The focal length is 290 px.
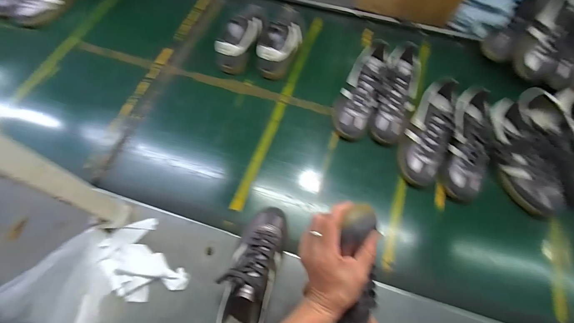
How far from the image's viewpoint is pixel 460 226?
0.94 meters

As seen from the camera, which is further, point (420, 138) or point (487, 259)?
point (487, 259)

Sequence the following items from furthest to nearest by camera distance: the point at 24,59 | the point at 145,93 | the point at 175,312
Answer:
1. the point at 24,59
2. the point at 145,93
3. the point at 175,312

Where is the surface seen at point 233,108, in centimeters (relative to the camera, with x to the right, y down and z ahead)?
(-15.1, -14.9, 80.2)

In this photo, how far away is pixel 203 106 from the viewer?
31.72 inches

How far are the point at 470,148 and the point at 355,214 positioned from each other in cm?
47.9

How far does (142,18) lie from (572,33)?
1.47 metres

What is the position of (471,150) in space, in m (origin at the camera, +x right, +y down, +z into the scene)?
(0.436, -0.026, 0.678)

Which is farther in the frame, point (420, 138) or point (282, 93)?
point (282, 93)

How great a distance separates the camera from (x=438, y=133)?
675 mm

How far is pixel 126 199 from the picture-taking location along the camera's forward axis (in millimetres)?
663

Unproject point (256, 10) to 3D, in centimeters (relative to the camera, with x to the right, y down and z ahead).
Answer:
(-9.4, -47.0, 89.2)

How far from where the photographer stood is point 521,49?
2.595 feet

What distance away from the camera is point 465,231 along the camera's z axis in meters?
0.92

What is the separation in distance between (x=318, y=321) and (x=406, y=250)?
3.144 ft

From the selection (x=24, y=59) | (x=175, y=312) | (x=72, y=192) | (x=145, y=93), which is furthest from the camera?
(x=24, y=59)

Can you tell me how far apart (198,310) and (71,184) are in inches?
12.71

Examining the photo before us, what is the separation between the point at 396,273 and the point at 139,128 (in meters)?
1.11

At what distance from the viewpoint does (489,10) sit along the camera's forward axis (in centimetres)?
81.1

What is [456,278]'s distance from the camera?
96.8cm

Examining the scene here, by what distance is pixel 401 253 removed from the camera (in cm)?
120.2

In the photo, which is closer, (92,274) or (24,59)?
(92,274)

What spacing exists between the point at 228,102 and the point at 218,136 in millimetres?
109
